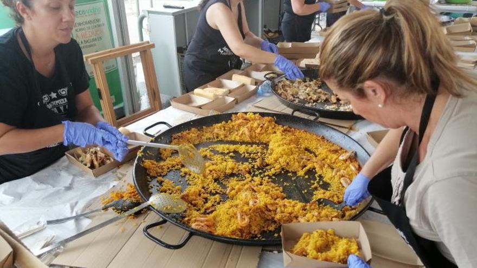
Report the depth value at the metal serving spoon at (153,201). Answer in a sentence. I'd estimate 1.39 m.
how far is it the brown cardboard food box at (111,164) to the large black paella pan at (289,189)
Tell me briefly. 0.74 m
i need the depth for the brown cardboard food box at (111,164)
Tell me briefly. About 1.68 m from the camera.
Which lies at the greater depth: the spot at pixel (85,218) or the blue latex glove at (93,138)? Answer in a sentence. The blue latex glove at (93,138) is more distant.
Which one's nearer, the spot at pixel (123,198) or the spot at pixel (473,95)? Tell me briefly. The spot at pixel (473,95), it seems.
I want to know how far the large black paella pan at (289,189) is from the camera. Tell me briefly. Estimated at 1.59 m.
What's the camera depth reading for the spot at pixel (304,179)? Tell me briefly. Maybe 1.65 m.
